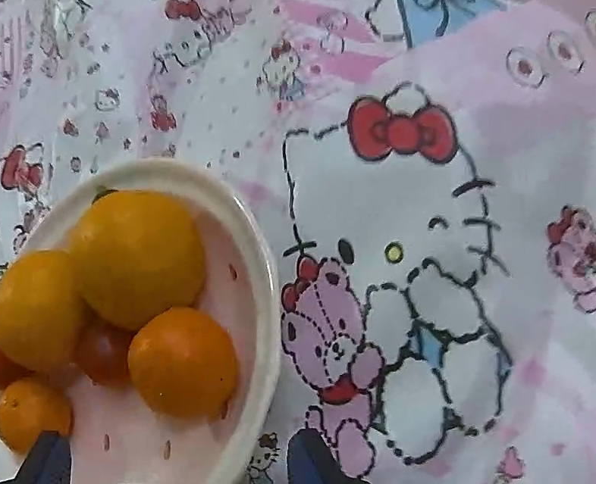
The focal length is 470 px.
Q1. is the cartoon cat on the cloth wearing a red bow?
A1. yes, it is

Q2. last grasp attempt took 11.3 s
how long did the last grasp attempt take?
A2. It took 11.3 s.

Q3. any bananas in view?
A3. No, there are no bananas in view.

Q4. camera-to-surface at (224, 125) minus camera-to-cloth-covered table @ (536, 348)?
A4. By about 8.4 cm.

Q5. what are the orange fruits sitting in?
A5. a white dish

